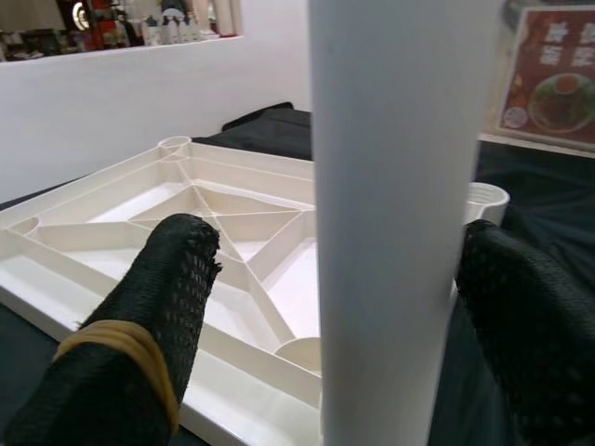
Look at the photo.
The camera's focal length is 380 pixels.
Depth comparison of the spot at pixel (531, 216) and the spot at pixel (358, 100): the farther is the spot at pixel (531, 216).
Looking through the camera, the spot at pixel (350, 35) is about 6.2cm away.
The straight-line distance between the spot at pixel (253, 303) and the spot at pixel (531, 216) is 30.7cm.
